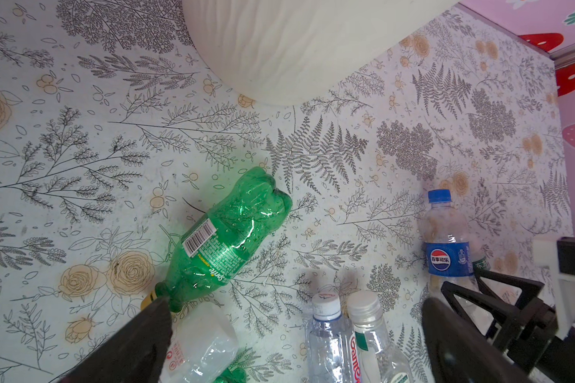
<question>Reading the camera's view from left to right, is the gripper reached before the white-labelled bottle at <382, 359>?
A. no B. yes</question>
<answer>B</answer>
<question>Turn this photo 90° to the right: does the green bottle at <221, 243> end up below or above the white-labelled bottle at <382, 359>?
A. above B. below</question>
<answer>A</answer>
